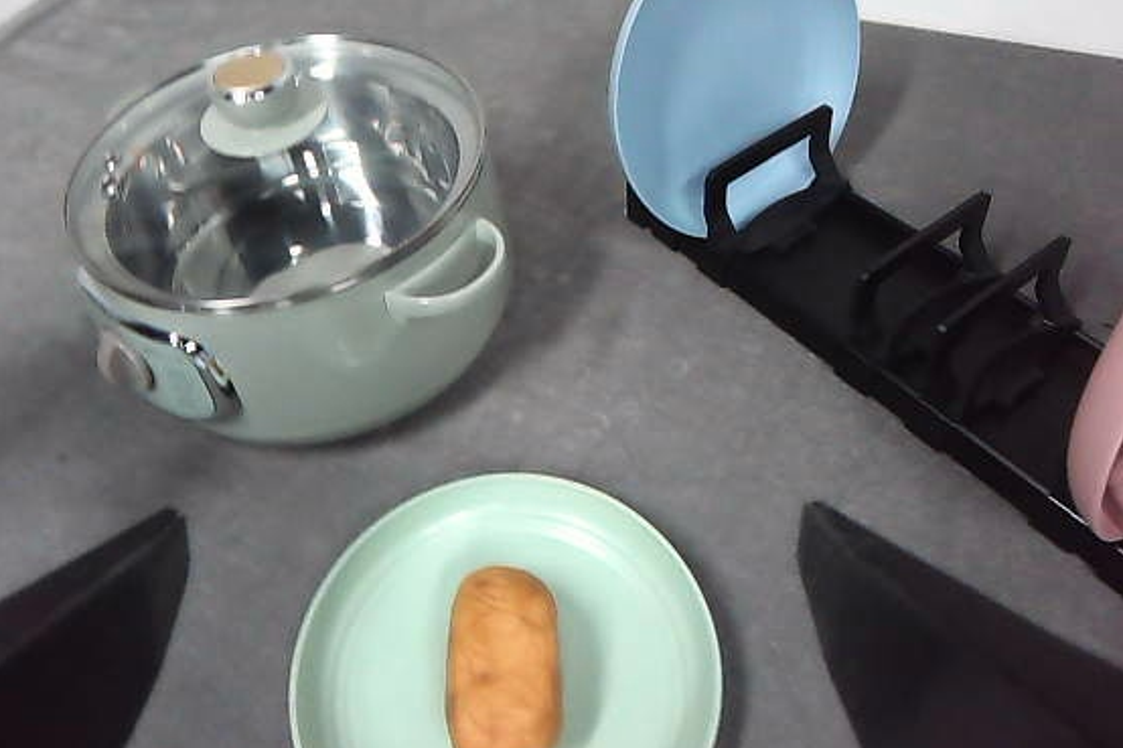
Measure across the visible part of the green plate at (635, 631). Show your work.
Physical size ≈ 19.9 cm
Edge pixels: (298, 639), (714, 639)
Size in pixels = 714 − 298 = 416 px
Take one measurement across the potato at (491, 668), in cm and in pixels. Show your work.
Physical size ≈ 4.8 cm
Edge pixels: (448, 671), (557, 665)
Size in pixels = √((557 − 448)² + (671 − 665)²) = 109 px
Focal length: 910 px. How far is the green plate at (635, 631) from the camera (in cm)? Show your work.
Distance from the camera = focal length × physical size / size in pixels = 910 × 19.9 / 416 = 43.5 cm
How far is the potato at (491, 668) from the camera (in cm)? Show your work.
Distance from the camera = focal length × physical size / size in pixels = 910 × 4.8 / 109 = 40.1 cm
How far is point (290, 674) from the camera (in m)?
0.465
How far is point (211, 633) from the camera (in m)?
0.484
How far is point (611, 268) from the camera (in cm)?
62.9
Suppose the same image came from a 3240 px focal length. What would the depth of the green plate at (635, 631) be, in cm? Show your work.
Distance from the camera = focal length × physical size / size in pixels = 3240 × 19.9 / 416 = 155.0 cm
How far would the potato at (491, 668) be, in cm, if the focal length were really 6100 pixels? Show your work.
Distance from the camera = focal length × physical size / size in pixels = 6100 × 4.8 / 109 = 268.6 cm
